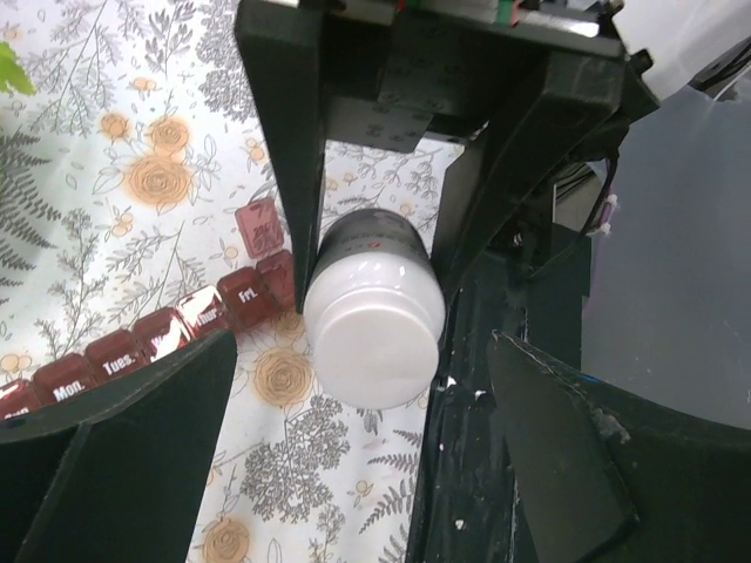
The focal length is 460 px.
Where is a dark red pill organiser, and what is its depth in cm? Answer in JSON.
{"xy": [249, 296], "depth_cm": 30.5}
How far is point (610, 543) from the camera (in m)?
0.076
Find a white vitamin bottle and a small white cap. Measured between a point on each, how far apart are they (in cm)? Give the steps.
White vitamin bottle: pixel (373, 311), depth ~ 14.1 cm
Small white cap: pixel (373, 343), depth ~ 14.6 cm
Gap across the image ~ 1.0 cm
Depth gap = 14.6 - 14.1 = 0.5 cm
Total distance = sqrt(gap across the image**2 + depth gap**2) = sqrt(1.0**2 + 0.5**2) = 1.1 cm
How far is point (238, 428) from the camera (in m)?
0.297
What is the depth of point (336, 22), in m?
0.124
